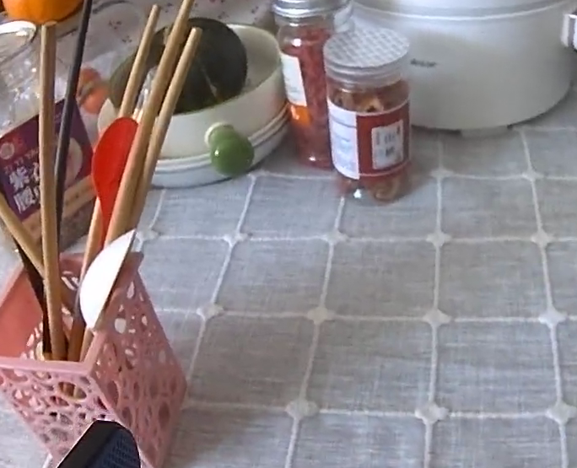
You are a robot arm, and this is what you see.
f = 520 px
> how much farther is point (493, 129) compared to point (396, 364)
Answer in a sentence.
The additional distance from the camera to point (493, 129), beyond point (396, 364), is 157 millimetres.
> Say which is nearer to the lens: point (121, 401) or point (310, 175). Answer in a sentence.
Comparing point (121, 401) with point (310, 175), the nearer to the camera is point (121, 401).
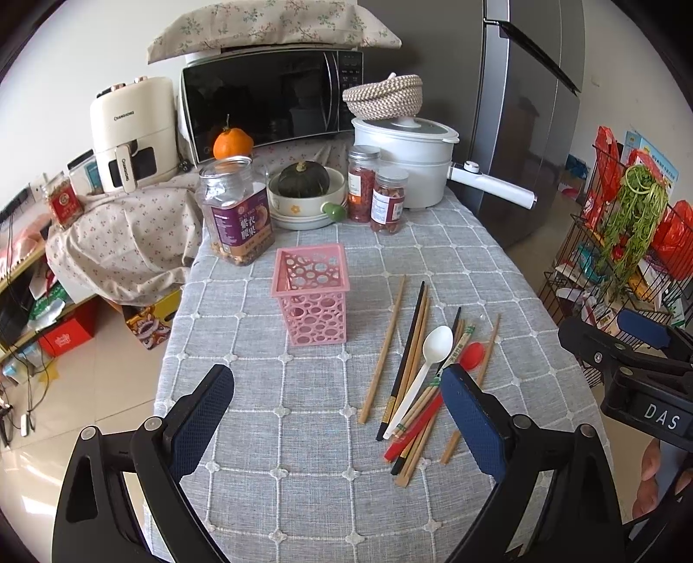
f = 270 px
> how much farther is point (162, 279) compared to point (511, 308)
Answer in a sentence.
The additional distance from the camera to point (162, 279), beyond point (511, 308), is 245 millimetres.
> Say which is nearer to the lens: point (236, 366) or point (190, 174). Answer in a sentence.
Comparing point (236, 366) with point (190, 174), the nearer to the camera is point (236, 366).
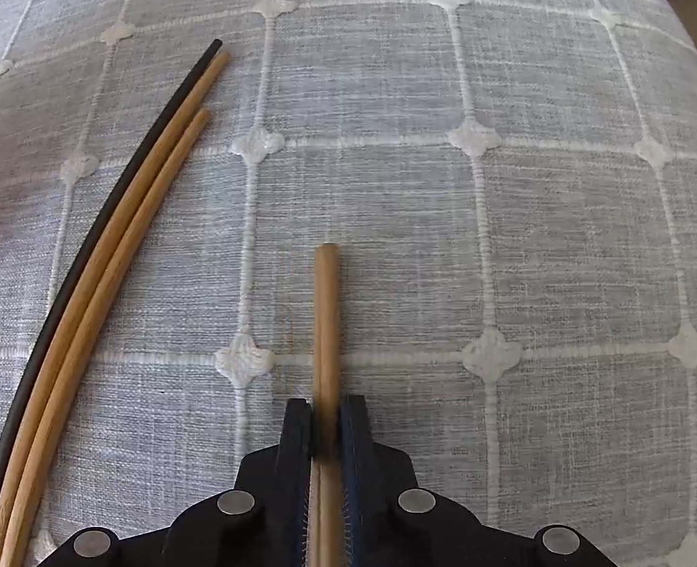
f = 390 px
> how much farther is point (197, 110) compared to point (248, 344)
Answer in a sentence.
The additional distance from the camera to point (197, 110), beyond point (248, 344), is 21 millimetres.
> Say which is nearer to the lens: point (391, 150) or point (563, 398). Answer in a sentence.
Comparing point (391, 150) with point (563, 398), the nearer to the camera is point (563, 398).
